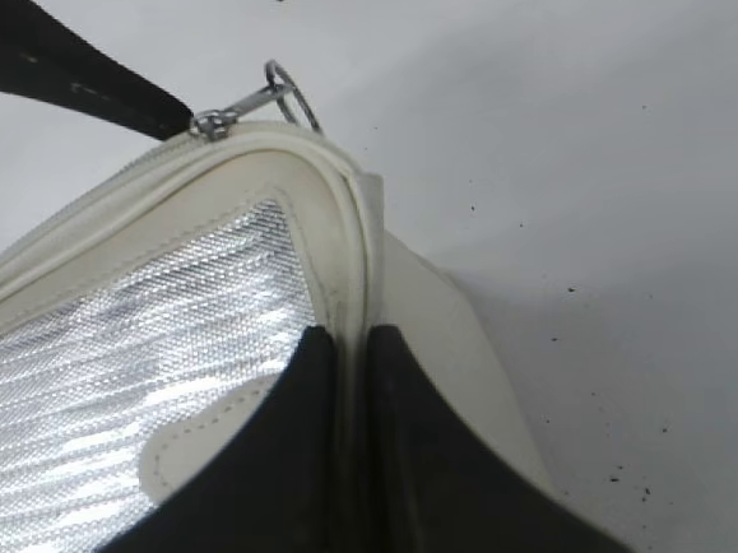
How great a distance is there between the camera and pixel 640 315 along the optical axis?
23.5 centimetres

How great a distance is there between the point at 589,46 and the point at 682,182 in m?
0.073

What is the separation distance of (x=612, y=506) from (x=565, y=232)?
10.2 cm

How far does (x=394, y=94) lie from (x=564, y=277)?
0.398 ft

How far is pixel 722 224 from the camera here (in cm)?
23.3

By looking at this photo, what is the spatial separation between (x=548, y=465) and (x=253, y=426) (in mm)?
178

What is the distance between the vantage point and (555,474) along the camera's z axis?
0.233 m

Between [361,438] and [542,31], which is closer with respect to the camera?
[361,438]

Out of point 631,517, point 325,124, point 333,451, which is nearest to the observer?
point 333,451

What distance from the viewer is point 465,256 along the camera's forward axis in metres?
0.266

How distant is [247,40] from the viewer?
34.8 cm

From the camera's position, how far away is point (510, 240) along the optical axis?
0.261 m

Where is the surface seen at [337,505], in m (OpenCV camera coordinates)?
(-0.005, 0.035, 0.097)

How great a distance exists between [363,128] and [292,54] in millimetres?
68

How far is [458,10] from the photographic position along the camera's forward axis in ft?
0.981

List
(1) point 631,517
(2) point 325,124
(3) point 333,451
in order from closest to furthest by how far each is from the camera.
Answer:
(3) point 333,451 → (1) point 631,517 → (2) point 325,124

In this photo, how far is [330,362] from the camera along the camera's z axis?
0.102 m

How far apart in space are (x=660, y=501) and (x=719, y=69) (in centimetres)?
16.4

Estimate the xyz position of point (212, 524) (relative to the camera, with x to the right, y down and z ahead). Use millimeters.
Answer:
(-16, 25, 64)

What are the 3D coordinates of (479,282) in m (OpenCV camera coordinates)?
(0.046, 0.002, 0.261)

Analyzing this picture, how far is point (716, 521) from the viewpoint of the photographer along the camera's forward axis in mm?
212

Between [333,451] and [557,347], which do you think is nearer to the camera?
[333,451]
